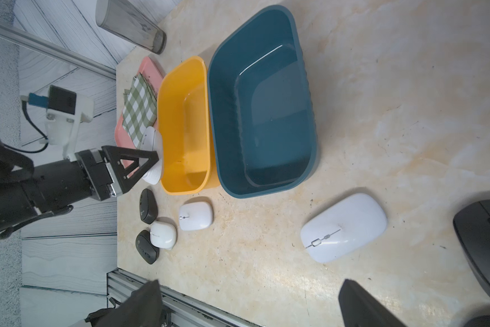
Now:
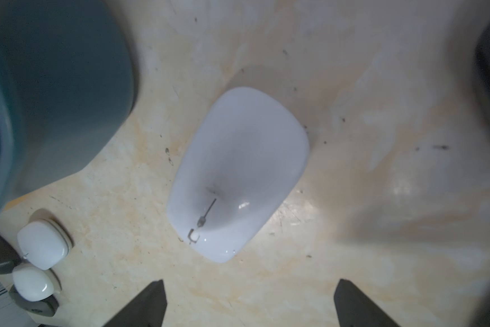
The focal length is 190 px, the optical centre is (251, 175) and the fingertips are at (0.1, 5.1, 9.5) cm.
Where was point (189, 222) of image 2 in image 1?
[318, 235]
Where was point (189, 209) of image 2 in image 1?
[322, 229]
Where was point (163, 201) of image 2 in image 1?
[294, 221]
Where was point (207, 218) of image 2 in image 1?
[330, 236]
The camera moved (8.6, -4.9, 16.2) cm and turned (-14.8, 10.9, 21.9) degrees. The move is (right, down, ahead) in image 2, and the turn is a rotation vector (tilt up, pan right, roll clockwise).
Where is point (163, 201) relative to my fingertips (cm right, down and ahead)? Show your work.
In image 1: (294, 221)
Lens distortion: small
Without the rotation = (294, 221) rotated by (14.8, -10.9, -21.9) degrees = (262, 160)
Disparity in x = 262 − 163 = 99 px
Pixels from centre = 262 − 251 = 11 px
Depth = (focal length × move right − pixels from centre × move ahead) ÷ disparity = (190 × 8.6 − 11 × 16.2) ÷ 99 = (1634 − 178.2) ÷ 99 = 1455.8 ÷ 99 = 14.7 cm
Right of the camera = (x − centre x) × depth ÷ focal length = (163 − 251) × 14.7 ÷ 190 = -6.8 cm
Down from the camera = (y − centre y) × depth ÷ focal length = (201 − 175) × 14.7 ÷ 190 = 2.0 cm
Offset = (right, down, depth) − fingertips = (-6.8, 2.0, 14.7) − (0.1, 5.1, 9.5) = (-6.9, -3.1, 5.2) cm
Is that point where the fingertips would close? no
